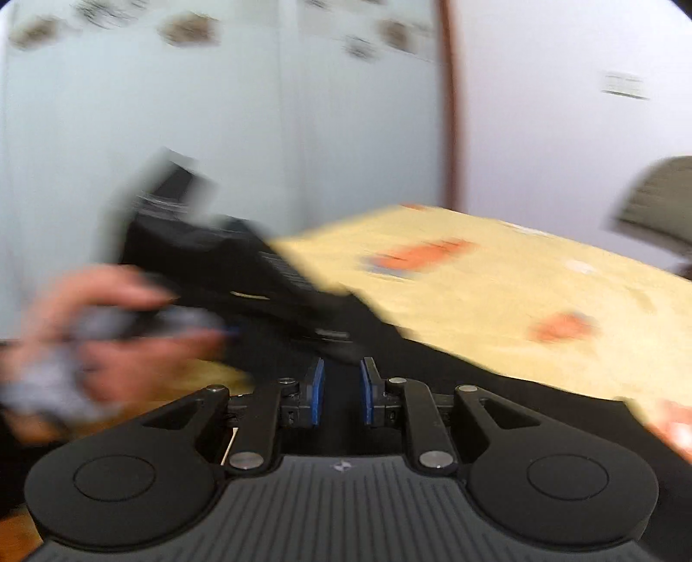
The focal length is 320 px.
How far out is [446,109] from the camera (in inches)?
48.39

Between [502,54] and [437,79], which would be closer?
[502,54]

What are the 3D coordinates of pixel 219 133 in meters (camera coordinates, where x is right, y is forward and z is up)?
(-0.309, 0.664, 0.387)

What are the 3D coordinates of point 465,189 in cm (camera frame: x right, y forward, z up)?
(55.4, 136.4, 48.1)

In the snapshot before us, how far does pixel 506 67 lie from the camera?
37.85 inches

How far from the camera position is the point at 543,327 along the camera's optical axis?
312 millimetres

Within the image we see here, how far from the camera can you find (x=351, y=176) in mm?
1011

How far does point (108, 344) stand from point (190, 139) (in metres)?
0.668

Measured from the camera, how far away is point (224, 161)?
69.9 centimetres

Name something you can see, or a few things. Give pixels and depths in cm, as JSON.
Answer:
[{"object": "yellow tablecloth", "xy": [497, 276], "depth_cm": 42.4}]

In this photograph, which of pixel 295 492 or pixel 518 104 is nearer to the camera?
pixel 295 492

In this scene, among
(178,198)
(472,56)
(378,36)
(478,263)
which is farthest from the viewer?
(472,56)

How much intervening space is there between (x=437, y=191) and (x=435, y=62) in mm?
623

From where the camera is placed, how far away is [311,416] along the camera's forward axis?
9.0cm

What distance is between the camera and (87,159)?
18.51 inches

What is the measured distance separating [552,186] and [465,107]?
51.7 centimetres

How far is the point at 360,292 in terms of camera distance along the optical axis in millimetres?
390

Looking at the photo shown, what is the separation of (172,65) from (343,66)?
0.546 metres
